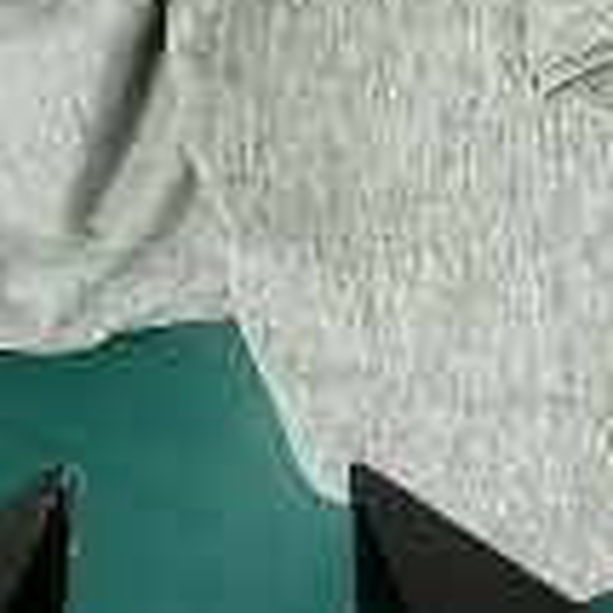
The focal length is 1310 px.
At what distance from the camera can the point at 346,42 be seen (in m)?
0.347

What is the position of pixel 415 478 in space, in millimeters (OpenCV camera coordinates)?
(28, 45, 352)

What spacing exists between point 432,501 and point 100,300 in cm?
11.9

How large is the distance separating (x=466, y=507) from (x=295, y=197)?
92 mm

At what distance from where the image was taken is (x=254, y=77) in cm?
35.0

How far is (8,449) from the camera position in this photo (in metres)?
0.438

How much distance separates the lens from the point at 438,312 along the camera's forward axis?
1.125ft

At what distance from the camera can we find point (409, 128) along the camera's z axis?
343 millimetres

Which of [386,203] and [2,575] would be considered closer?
[2,575]

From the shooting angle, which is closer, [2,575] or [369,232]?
[2,575]

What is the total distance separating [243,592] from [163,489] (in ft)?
0.132

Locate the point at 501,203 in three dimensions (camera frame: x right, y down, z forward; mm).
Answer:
(48, -26, 336)

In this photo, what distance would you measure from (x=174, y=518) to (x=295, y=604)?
46 millimetres

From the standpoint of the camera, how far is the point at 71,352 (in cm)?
41.6

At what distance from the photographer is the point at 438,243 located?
34.1cm

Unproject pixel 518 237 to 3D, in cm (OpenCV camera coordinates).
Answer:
(5.2, -1.7, 33.5)

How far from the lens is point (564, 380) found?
13.27 inches

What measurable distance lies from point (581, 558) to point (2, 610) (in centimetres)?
23.8

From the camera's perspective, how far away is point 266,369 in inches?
14.03

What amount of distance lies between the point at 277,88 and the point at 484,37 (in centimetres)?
5.4

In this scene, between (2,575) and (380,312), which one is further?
(380,312)
